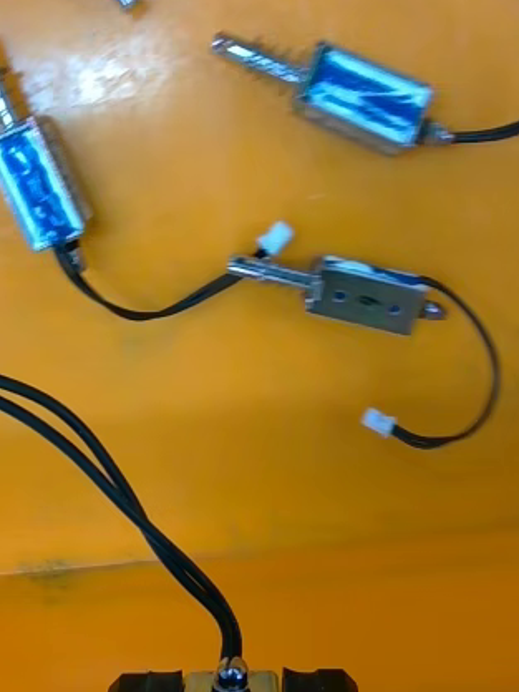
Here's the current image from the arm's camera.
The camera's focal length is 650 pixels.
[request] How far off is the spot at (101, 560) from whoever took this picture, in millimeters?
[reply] It's 217mm away.
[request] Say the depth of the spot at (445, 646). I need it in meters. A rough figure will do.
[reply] It's 0.17m away.
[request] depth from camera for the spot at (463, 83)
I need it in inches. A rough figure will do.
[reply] I'd estimate 7in.
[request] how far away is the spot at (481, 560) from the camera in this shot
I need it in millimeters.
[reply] Approximately 205mm.
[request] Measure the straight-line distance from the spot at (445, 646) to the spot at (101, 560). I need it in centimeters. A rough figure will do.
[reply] 11cm
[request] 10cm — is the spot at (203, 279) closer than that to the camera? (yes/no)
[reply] no
